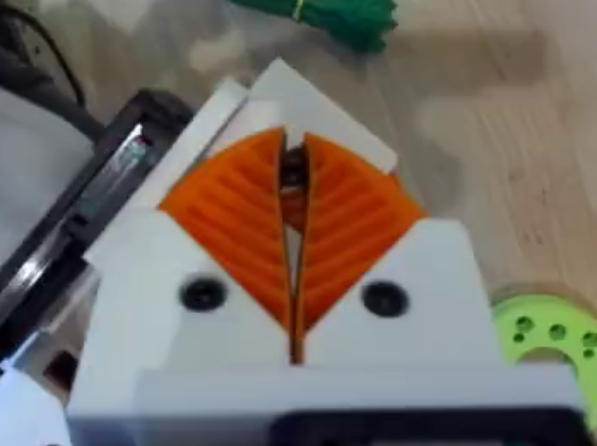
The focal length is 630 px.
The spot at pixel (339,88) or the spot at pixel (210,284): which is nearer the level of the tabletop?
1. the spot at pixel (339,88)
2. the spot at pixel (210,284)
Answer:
1.
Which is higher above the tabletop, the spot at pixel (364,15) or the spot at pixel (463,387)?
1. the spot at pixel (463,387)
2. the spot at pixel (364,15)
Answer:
1.
